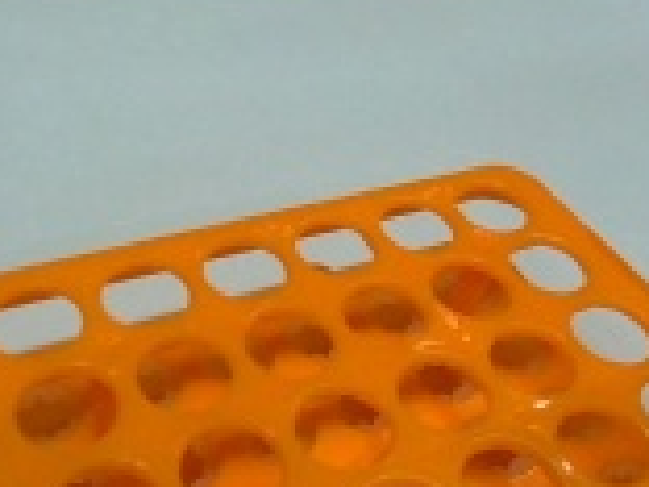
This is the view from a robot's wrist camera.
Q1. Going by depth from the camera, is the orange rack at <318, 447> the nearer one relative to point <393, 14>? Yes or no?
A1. Yes.

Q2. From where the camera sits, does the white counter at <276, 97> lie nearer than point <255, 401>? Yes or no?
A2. No.

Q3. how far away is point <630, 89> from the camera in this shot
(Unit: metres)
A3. 0.383 m.

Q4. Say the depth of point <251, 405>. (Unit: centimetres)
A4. 17.1 cm.

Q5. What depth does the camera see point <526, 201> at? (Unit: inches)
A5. 9.1 in.

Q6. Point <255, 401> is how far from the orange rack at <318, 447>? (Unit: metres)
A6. 0.015 m.

